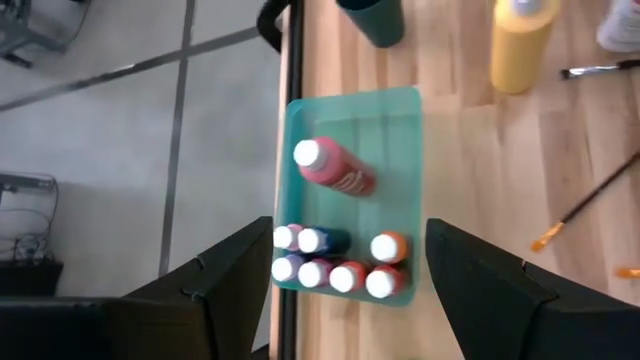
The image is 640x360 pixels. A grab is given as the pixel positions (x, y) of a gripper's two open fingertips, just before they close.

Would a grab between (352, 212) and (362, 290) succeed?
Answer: No

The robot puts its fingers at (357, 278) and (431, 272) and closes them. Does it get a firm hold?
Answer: Yes

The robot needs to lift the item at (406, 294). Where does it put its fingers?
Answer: [[365, 266], [423, 270]]

